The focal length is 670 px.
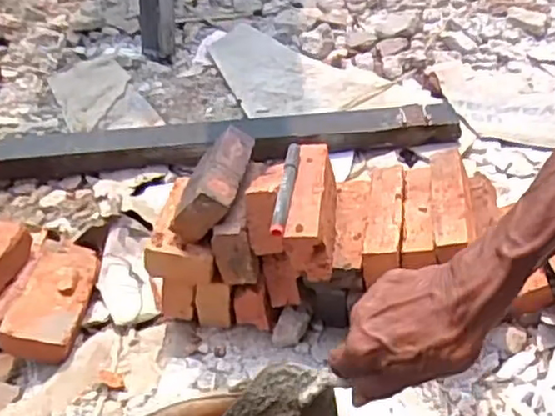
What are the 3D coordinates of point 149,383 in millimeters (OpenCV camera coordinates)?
(-147, 207, 836)

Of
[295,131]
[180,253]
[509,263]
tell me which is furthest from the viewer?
[295,131]

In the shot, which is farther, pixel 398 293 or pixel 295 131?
pixel 295 131

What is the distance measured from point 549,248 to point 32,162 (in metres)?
0.974

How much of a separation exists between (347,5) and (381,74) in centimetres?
39.0

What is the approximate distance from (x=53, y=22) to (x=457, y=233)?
138.3 centimetres

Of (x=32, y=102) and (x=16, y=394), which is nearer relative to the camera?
(x=16, y=394)

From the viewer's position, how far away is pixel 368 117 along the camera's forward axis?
1.140 m

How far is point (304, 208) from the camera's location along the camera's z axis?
0.765m

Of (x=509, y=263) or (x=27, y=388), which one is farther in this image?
(x=27, y=388)

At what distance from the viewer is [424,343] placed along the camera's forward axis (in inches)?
17.09

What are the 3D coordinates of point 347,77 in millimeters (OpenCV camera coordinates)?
(148, -277, 1393)

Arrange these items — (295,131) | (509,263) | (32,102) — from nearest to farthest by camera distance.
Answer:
(509,263) < (295,131) < (32,102)

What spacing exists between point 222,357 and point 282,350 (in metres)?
0.074

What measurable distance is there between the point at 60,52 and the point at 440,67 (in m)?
0.874

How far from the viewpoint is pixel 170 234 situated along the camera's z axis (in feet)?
2.672

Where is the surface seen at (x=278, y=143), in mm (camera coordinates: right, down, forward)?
(5, -111, 1158)

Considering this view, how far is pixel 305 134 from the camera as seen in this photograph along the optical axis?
1144 mm

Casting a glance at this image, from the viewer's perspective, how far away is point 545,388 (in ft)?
2.576

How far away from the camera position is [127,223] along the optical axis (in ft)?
3.238

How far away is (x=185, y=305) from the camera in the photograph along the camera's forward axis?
0.877 m

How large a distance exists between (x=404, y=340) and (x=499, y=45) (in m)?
1.177

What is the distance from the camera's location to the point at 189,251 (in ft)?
2.673
